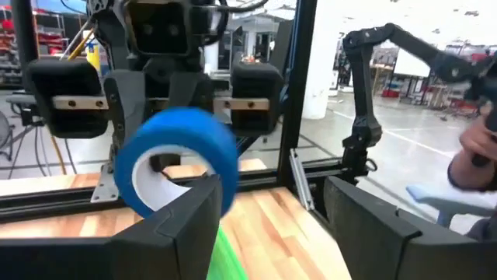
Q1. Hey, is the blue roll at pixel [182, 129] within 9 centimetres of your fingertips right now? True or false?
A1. True.

